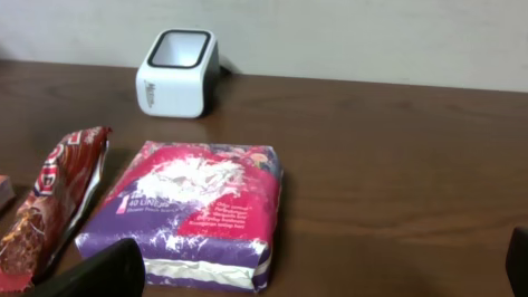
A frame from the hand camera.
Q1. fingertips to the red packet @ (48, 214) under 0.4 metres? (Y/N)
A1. Y

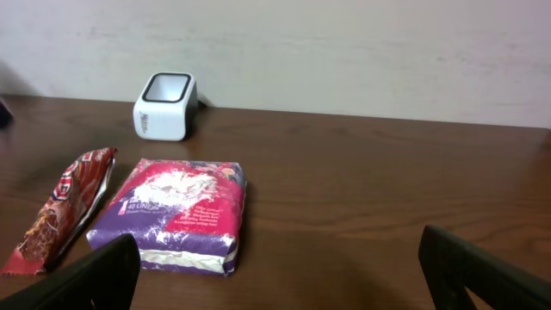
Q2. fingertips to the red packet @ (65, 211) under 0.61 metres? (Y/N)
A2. Y

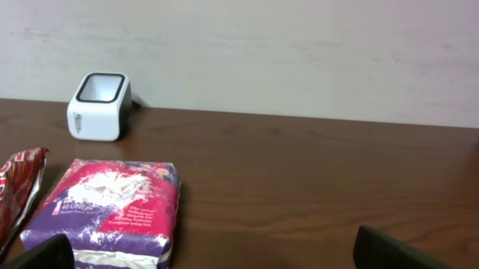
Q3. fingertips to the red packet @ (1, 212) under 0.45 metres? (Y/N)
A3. Y

